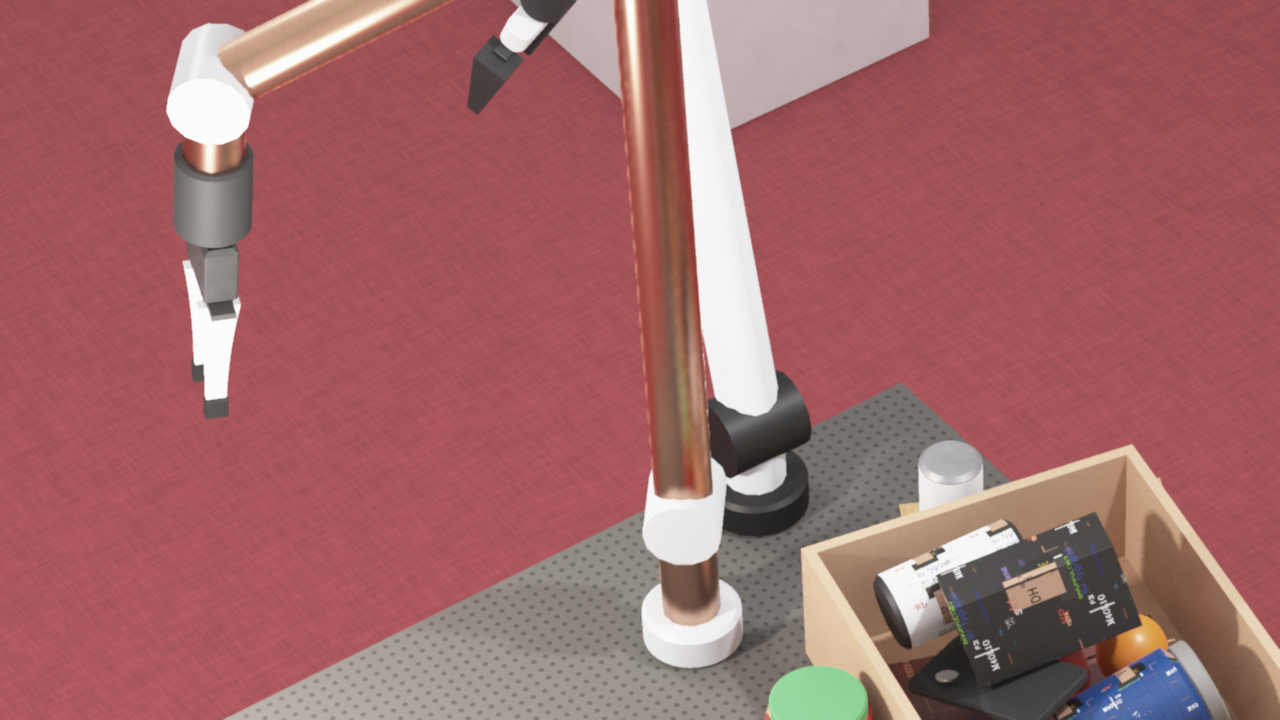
Prompt: distance from camera to the box at <1039, 600>?
Response: Roughly 3.87 meters

Prompt: What's the depth to the phone at <1003, 696>?
Response: Roughly 3.89 meters

Prompt: Order pixel <801, 456> and pixel <325, 54> by distance to the camera: which is closest?
Response: Pixel <325, 54>

Prompt: Looking at this photo, what's the depth of pixel <390, 579>?
Response: Roughly 5.40 meters

Prompt: Guess how far pixel <1010, 465> is from the lens.
Response: Roughly 5.49 meters

Prompt: Find the distance between the phone at <1003, 696> and the box at <1039, 600>.
Response: Roughly 0.08 meters

Prompt: From where this photo was taken, how far away is pixel <1169, 440>?
Response: Roughly 5.50 meters

